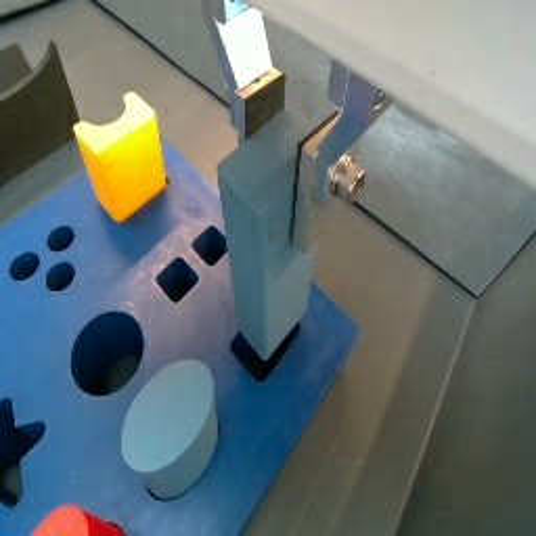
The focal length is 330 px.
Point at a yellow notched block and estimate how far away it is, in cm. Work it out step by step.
Pixel: (124, 160)
Edge pixels: (89, 169), (160, 145)
Size in pixels = sqrt((160 - 89)**2 + (169 - 145)**2) = 75 px
Real size ~ 5.1 cm
Depth = focal length * real size / size in pixels = 330 * 5.1 / 75 = 22.4 cm
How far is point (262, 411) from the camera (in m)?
0.19
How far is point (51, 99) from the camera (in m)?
0.32
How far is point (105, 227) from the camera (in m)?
0.24
